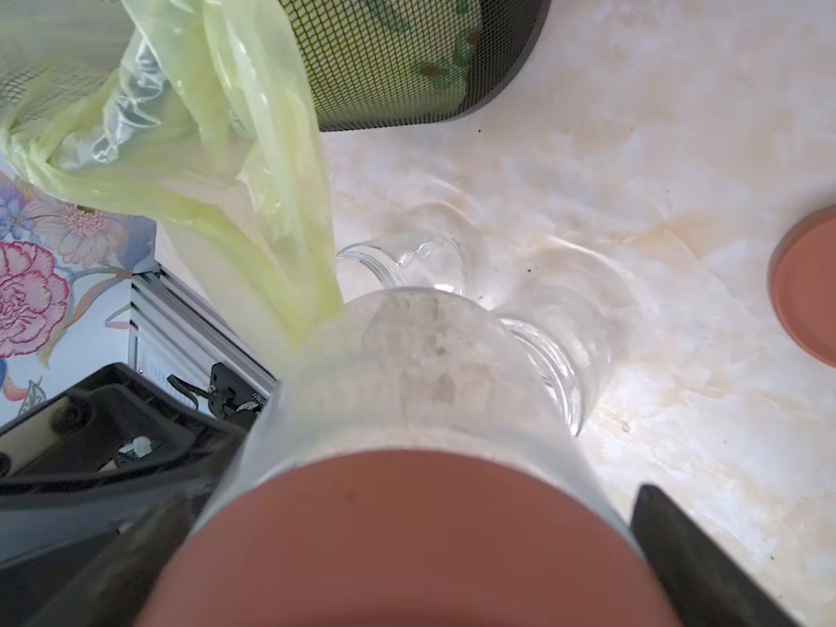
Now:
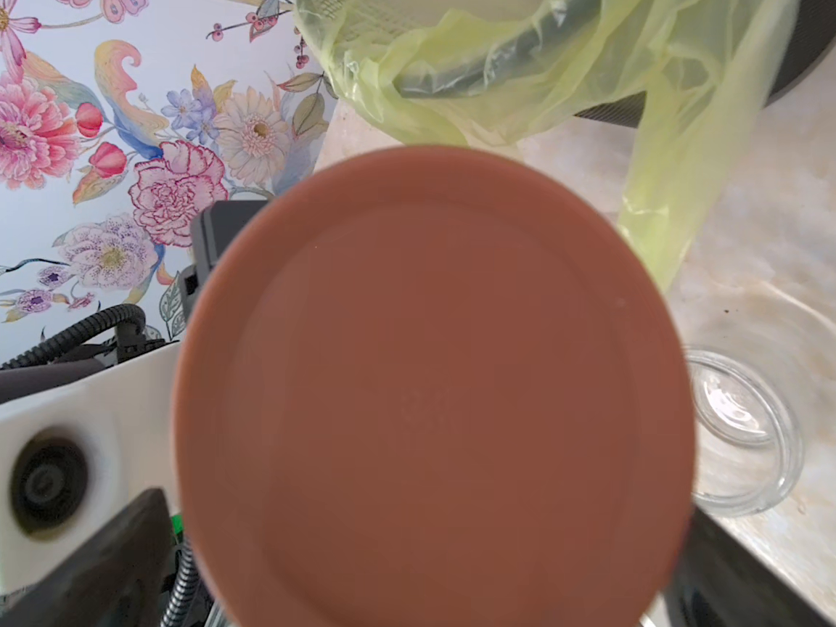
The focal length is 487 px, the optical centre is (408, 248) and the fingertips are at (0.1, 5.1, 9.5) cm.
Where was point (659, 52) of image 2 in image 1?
[233, 89]
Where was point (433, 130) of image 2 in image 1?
[136, 194]
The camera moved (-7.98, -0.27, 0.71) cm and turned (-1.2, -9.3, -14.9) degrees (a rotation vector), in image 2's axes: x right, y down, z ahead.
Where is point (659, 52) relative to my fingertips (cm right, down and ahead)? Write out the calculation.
Match in image 1: (233, 89)
Lens distortion: small
With the camera's turn undone = (233, 89) rotated by (1.2, 9.3, 14.9) degrees = (362, 55)
Shift in x = 362 - 659 = -297 px
Pixels from centre = 362 - 408 = -46 px
Depth = (focal length * move right - pixels from centre * move ahead) / shift = (487 * (-7.98) - (-46) * 0.71) / (-297) = (-3886.26 - (-32.66)) / (-297) = -3853.6 / (-297) = 13.0 cm
Right of the camera: about 6.7 cm
Down from the camera: about -4.9 cm
Offset = (right, down, depth) - fingertips = (6.7, -4.9, 13.0) - (0.1, 5.1, 9.5) = (6.6, -10.0, 3.5) cm
Between the fingers? no
